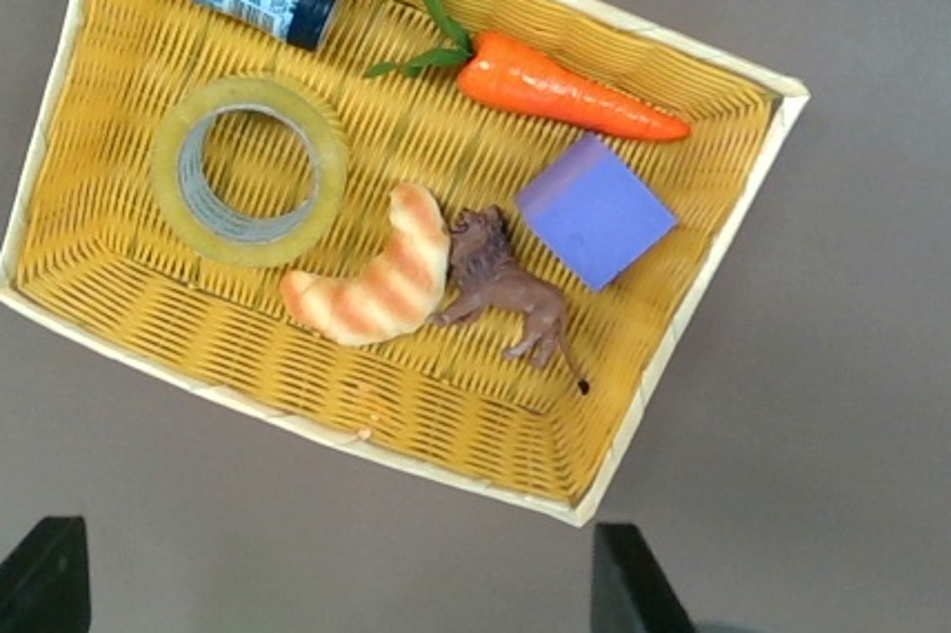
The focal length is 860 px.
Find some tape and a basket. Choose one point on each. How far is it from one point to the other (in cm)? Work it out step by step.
Tape: at (238, 238), depth ≈ 50.5 cm
Basket: at (432, 405), depth ≈ 55.0 cm
Difference across the image ≈ 15.7 cm
Depth difference = 55.0 - 50.5 = 4.5 cm
Straight-line distance = sqrt(difference across the image^2 + depth difference^2) = sqrt(15.7^2 + 4.5^2) = 16.3 cm
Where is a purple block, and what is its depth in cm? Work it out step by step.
Location: (589, 209)
Edge pixels: (550, 166), (637, 259)
Size in pixels = sqrt((637 - 550)^2 + (259 - 166)^2) = 127 px
True size ≈ 7.3 cm
Distance from the camera = focal length * true size / size in pixels = 860 * 7.3 / 127 = 49.4 cm
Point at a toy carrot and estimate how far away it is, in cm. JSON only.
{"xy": [505, 72], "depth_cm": 48.5}
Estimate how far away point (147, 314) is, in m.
0.531
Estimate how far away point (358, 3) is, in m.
0.513
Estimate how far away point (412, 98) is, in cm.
52.6
